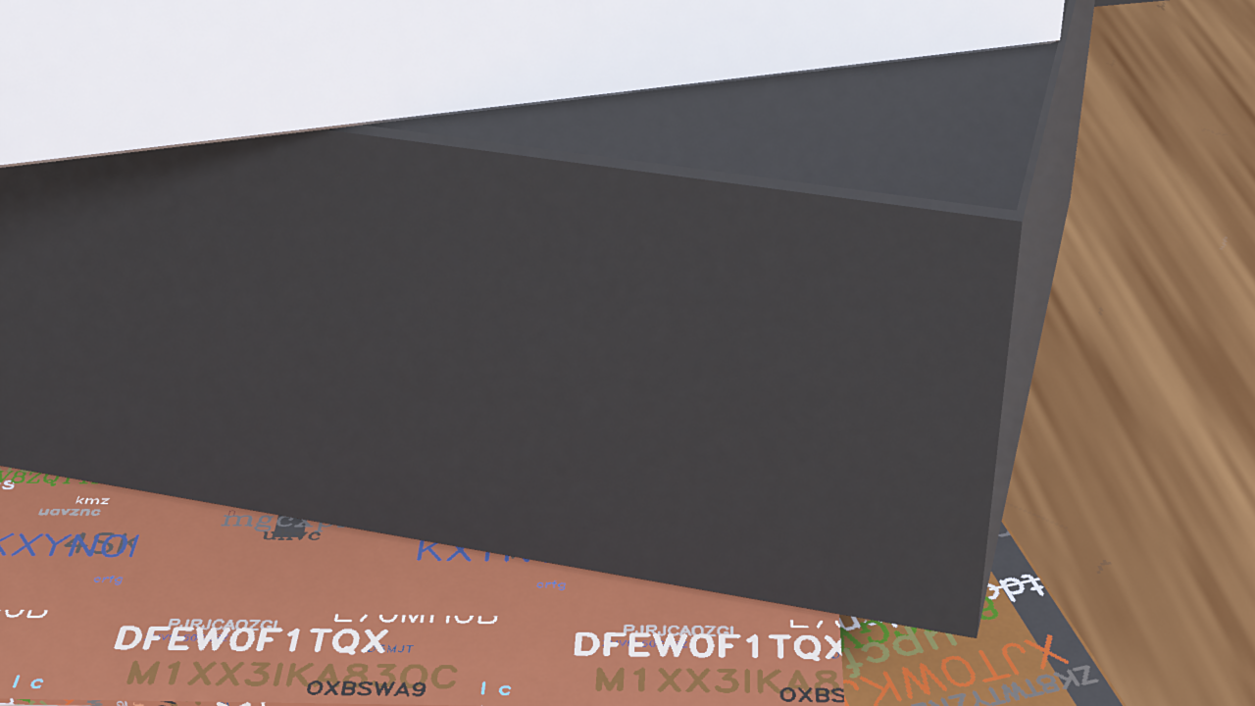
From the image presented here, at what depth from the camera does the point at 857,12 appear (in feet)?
0.832

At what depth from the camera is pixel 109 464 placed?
29.3cm

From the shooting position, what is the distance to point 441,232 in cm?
25.5

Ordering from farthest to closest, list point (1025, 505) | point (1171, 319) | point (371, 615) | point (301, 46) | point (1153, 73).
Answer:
point (1153, 73)
point (1171, 319)
point (1025, 505)
point (371, 615)
point (301, 46)

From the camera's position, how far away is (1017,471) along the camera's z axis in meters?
0.343

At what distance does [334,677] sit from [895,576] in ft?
0.233

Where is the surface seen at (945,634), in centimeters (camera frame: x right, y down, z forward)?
(4.4, 3.9, 29.8)

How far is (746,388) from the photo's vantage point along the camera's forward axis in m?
0.256

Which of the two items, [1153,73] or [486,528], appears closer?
[486,528]

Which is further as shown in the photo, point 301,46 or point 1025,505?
point 1025,505

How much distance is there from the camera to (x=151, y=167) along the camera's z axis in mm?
261

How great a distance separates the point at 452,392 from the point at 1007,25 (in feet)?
0.269

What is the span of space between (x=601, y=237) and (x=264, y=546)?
0.071 metres

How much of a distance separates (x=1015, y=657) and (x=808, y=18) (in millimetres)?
97

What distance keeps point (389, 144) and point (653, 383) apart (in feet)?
0.141

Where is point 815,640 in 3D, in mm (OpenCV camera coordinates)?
(24, 36, 270)

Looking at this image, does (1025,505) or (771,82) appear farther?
(1025,505)

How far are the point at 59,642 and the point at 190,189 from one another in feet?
0.199

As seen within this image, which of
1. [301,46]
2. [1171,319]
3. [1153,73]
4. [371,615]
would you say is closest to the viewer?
[301,46]

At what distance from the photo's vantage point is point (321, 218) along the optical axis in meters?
0.258

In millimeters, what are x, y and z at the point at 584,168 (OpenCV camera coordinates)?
(-5, -21, 244)

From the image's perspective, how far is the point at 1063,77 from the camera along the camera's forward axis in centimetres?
27.2

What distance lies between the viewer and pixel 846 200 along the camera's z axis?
236 millimetres
